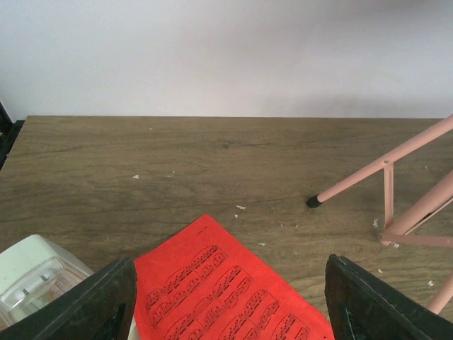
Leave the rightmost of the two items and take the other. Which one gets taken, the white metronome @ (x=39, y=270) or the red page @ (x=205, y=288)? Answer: the white metronome
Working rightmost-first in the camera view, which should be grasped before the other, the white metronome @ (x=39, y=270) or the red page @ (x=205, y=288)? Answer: the red page
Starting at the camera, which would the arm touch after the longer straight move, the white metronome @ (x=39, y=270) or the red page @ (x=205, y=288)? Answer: the red page
